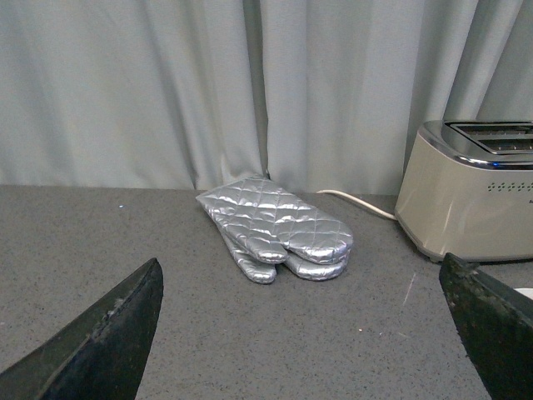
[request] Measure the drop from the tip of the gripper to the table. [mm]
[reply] About 278 millimeters
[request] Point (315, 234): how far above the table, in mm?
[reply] About 45 millimeters
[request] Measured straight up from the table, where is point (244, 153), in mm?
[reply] About 90 millimeters
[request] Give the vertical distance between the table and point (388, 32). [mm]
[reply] About 304 millimeters
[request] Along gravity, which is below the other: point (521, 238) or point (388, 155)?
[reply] Point (521, 238)
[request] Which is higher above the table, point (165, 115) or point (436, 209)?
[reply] Point (165, 115)
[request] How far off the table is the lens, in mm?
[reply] About 348 millimeters
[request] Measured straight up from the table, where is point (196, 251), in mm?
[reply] About 0 millimeters
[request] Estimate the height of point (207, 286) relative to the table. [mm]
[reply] About 0 millimeters
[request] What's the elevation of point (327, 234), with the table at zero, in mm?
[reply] About 48 millimeters
